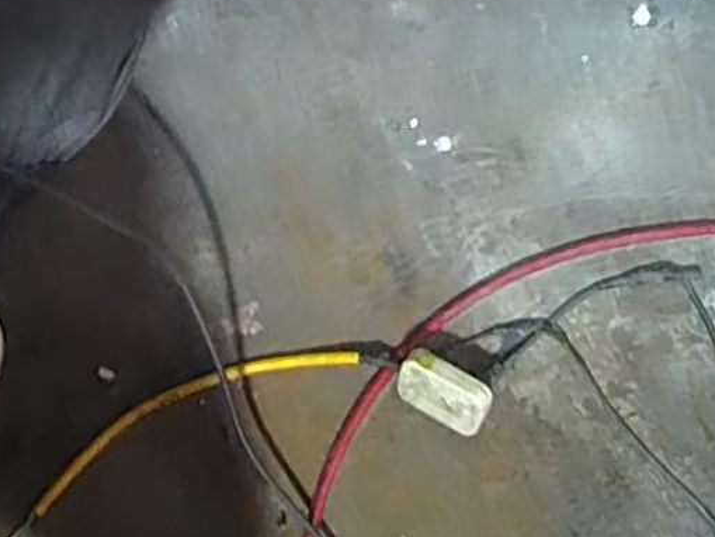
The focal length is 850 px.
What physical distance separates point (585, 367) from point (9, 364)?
0.536 metres

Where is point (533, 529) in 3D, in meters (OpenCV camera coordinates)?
(0.156, 0.231, 0.748)

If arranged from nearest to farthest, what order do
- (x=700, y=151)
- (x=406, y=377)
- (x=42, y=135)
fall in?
1. (x=42, y=135)
2. (x=406, y=377)
3. (x=700, y=151)

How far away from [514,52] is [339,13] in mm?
185

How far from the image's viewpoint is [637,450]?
762 mm

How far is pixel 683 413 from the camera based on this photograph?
0.770m

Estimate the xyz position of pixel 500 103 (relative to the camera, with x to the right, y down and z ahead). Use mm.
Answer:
(143, -164, 844)

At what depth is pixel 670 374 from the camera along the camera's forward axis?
779 millimetres

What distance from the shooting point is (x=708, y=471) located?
0.754 metres

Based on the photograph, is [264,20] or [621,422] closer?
[621,422]

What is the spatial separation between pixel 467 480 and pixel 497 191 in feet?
0.899

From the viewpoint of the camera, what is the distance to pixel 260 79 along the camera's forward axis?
0.862 m

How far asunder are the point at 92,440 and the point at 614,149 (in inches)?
22.28

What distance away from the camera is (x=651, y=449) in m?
0.762

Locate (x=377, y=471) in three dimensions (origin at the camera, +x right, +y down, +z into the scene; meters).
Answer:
(0.018, 0.183, 0.760)

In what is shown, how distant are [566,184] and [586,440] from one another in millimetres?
243

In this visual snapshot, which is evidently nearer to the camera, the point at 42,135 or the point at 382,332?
the point at 42,135

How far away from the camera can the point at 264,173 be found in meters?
0.839

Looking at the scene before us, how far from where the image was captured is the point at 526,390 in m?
0.777

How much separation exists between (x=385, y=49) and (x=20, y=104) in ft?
1.369

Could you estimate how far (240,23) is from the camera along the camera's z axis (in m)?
0.878

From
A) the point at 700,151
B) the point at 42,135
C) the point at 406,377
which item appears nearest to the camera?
the point at 42,135

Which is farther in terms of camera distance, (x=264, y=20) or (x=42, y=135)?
(x=264, y=20)
